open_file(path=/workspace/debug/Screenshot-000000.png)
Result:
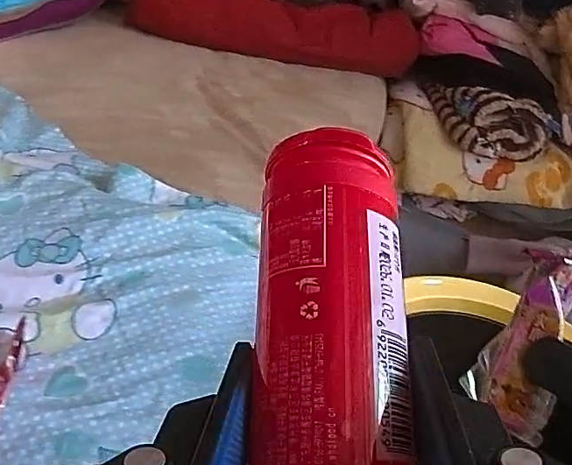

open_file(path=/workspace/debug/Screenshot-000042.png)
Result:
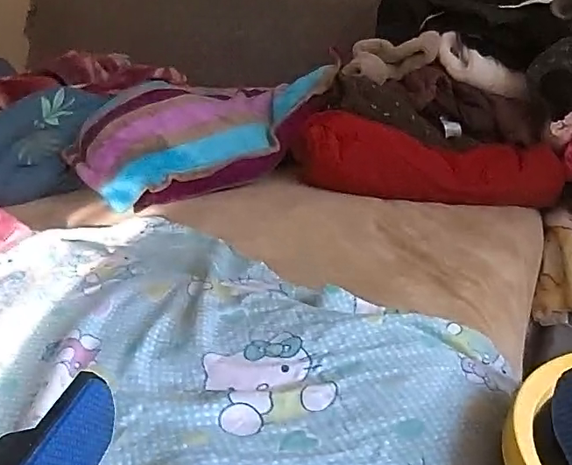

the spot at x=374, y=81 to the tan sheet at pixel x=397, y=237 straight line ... 16.4 inches
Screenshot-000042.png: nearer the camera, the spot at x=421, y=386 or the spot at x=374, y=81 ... the spot at x=421, y=386
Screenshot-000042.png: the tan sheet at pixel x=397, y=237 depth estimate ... 30.3 inches
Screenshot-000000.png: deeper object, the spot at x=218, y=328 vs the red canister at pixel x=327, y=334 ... the spot at x=218, y=328
